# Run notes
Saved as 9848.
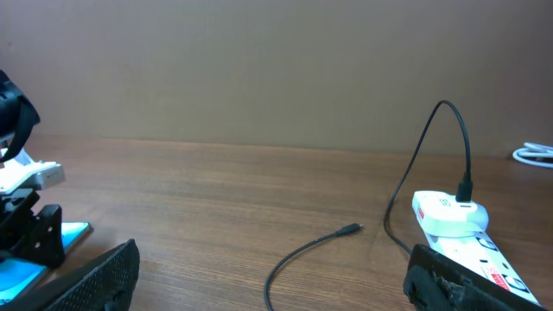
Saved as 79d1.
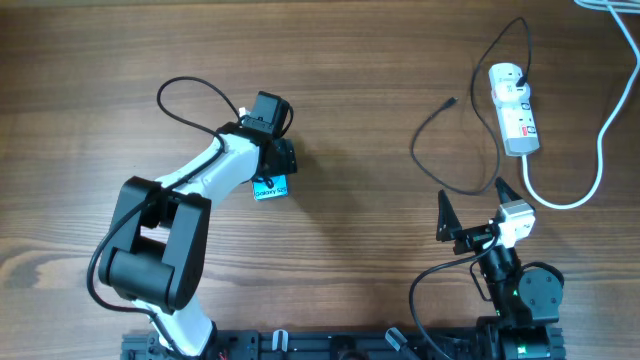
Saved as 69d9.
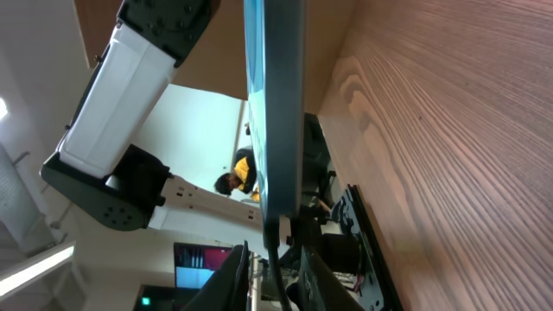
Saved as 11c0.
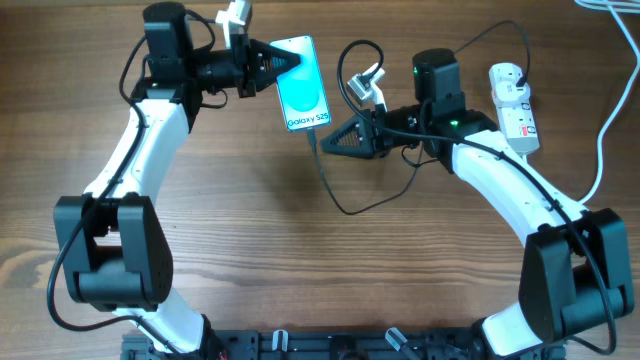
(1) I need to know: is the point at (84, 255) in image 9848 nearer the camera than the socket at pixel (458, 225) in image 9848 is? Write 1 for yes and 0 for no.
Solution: 0
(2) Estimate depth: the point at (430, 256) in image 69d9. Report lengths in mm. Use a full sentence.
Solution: Measured from the camera, the point at (430, 256) in image 69d9 is 346 mm away.
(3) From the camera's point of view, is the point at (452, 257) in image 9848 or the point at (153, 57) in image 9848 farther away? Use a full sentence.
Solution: For the point at (153, 57) in image 9848 versus the point at (452, 257) in image 9848, the deeper object is the point at (153, 57) in image 9848.
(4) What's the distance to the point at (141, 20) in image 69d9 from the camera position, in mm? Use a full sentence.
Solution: As far as I can tell, the point at (141, 20) in image 69d9 is 220 mm from the camera.
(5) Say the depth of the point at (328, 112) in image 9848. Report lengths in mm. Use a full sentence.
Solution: The distance between the lens and the point at (328, 112) in image 9848 is 596 mm.
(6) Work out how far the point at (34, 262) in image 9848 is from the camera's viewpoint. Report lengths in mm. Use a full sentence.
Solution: As far as I can tell, the point at (34, 262) in image 9848 is 300 mm from the camera.
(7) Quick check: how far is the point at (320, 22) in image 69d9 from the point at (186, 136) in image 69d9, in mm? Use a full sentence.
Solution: From the point at (320, 22) in image 69d9 to the point at (186, 136) in image 69d9 it is 2296 mm.
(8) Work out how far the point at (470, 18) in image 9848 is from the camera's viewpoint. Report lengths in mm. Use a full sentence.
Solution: In camera coordinates, the point at (470, 18) in image 9848 has a depth of 471 mm.
